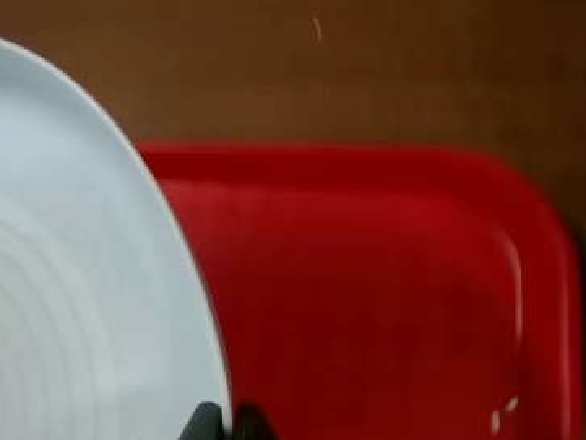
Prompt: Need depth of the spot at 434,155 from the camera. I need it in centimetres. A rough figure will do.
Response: 22

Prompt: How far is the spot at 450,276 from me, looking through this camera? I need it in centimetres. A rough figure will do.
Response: 21

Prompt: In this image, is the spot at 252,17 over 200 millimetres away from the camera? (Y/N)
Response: Y.

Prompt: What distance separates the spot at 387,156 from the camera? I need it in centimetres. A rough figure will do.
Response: 22

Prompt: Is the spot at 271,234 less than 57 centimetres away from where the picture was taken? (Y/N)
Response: Y.

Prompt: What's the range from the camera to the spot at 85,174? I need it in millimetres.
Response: 120

